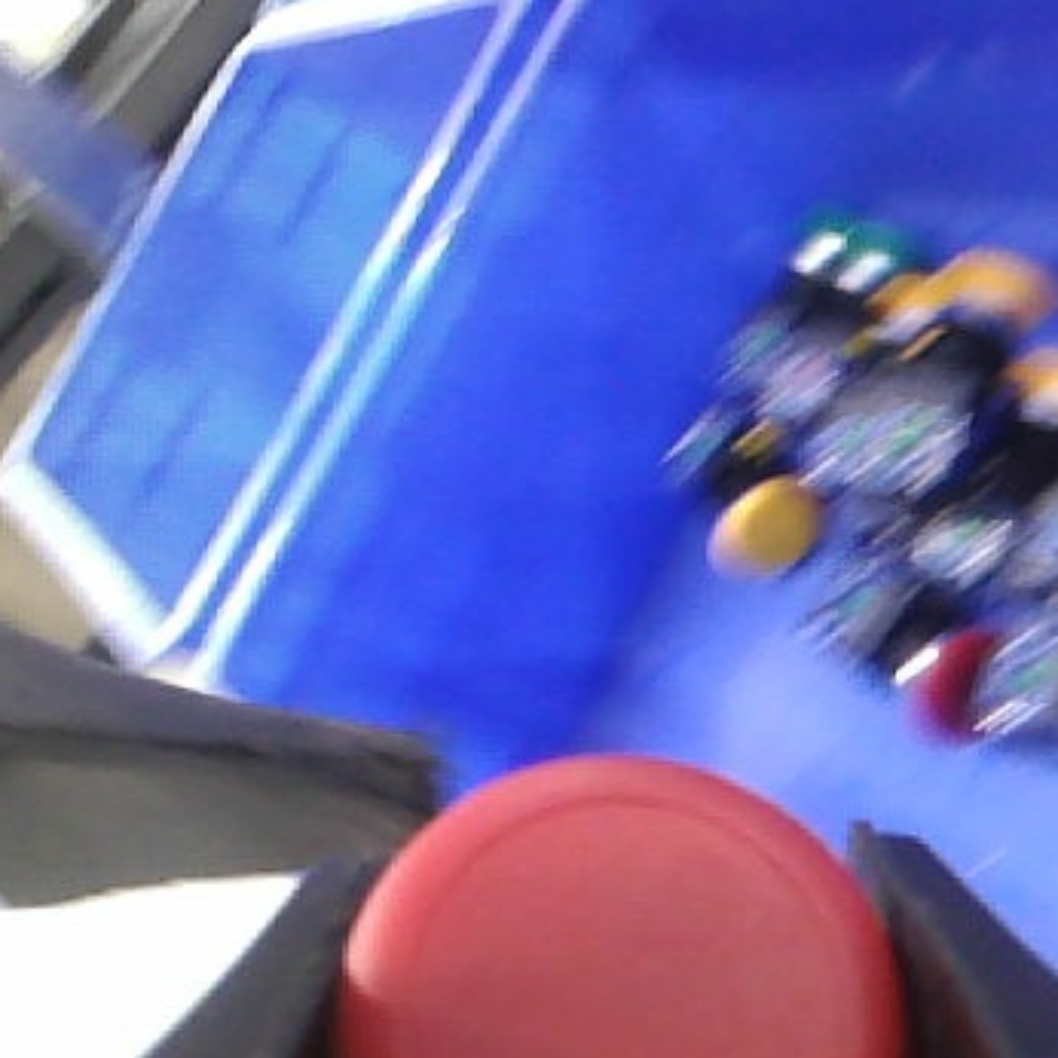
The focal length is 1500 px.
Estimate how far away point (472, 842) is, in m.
0.099
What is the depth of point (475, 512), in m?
0.594
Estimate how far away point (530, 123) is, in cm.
57.1
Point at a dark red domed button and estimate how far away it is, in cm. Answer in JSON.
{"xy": [622, 1028], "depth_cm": 9.2}
